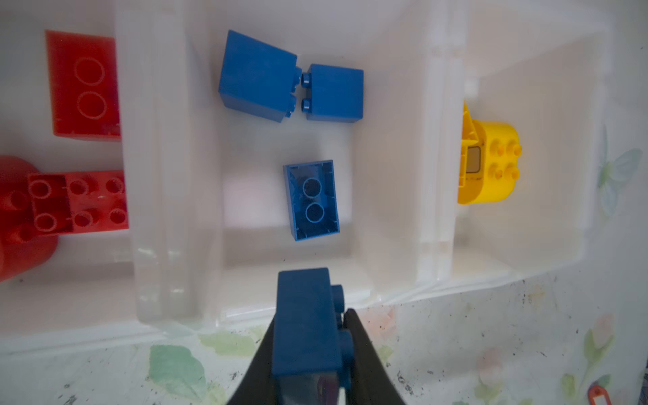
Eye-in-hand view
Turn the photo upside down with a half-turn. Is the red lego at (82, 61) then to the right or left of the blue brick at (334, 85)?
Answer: right
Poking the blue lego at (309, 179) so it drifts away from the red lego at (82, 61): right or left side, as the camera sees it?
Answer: left
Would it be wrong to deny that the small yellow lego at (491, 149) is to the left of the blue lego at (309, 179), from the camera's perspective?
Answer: no
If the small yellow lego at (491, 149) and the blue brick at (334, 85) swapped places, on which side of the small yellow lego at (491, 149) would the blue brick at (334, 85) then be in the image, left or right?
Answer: right
